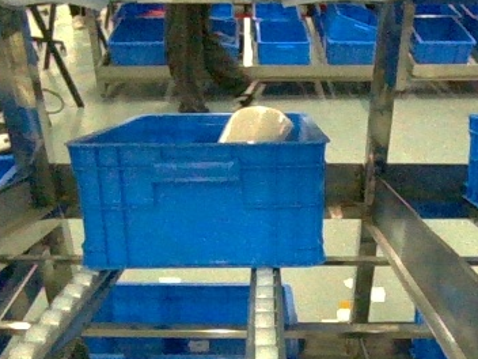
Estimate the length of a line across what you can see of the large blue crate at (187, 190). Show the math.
Actual size ≈ 29.8 cm
Opposite edges: (81, 192), (324, 189)
Apparent size = √((324 - 81)² + (192 - 189)²) = 243 px
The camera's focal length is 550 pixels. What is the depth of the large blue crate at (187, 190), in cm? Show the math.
Distance = focal length × actual size / apparent size = 550 × 29.8 / 243 = 67.4 cm
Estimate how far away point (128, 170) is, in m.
0.659
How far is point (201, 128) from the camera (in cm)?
102.2
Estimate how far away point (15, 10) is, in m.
0.904
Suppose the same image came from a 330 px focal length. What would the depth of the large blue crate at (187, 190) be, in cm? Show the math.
Distance = focal length × actual size / apparent size = 330 × 29.8 / 243 = 40.5 cm
